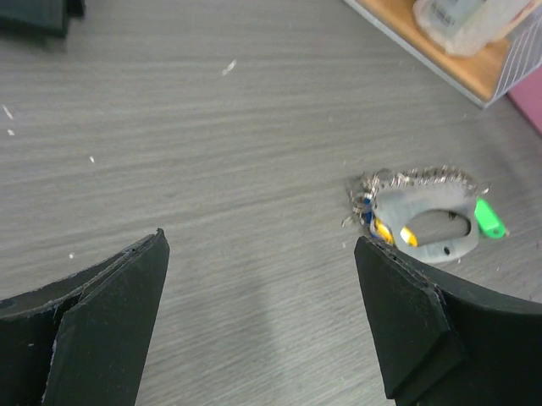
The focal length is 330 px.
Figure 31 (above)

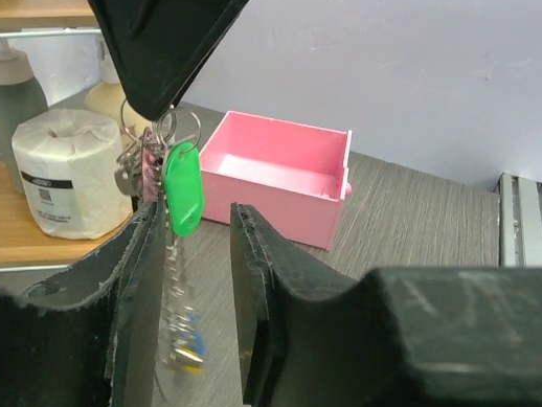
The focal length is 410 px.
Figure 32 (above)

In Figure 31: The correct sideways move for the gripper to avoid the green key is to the left.
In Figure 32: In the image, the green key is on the left.
